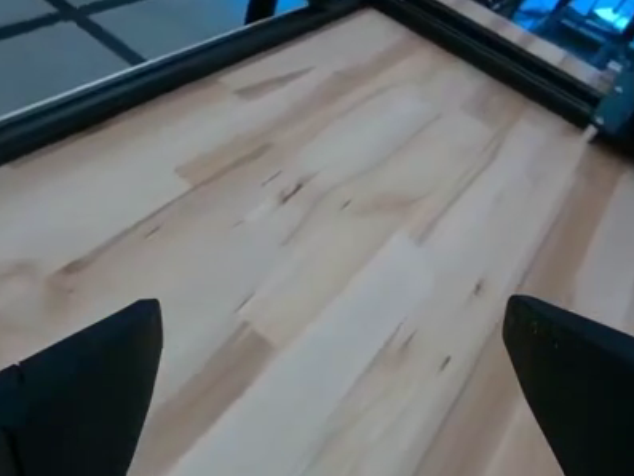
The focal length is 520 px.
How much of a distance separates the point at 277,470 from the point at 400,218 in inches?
8.78

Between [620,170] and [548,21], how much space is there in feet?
7.746

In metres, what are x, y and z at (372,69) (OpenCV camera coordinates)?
(0.060, -0.183, 0.565)

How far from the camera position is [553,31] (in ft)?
8.323

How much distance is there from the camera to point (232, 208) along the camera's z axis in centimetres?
37.6

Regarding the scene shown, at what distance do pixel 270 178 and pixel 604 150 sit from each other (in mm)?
400

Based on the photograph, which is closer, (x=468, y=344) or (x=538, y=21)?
(x=468, y=344)

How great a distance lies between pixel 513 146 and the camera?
54.1cm

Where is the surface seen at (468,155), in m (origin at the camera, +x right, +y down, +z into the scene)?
(0.145, -0.080, 0.507)

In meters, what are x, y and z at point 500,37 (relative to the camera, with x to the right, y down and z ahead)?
(0.233, -0.256, 0.669)

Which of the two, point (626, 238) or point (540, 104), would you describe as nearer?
point (626, 238)

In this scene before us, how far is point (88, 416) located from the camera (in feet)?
0.244

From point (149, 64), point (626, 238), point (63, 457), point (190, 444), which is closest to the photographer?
point (63, 457)

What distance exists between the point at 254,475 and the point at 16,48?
203.3 cm

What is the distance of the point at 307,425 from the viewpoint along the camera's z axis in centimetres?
28.7

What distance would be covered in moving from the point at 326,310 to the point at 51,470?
0.279 meters

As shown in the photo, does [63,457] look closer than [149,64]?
Yes

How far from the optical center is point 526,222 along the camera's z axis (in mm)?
463

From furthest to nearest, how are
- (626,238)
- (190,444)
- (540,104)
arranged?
(540,104) > (626,238) > (190,444)

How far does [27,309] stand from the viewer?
0.282 metres

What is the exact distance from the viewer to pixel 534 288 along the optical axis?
1.348ft

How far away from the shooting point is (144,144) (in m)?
0.393

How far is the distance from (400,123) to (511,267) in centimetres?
17.9
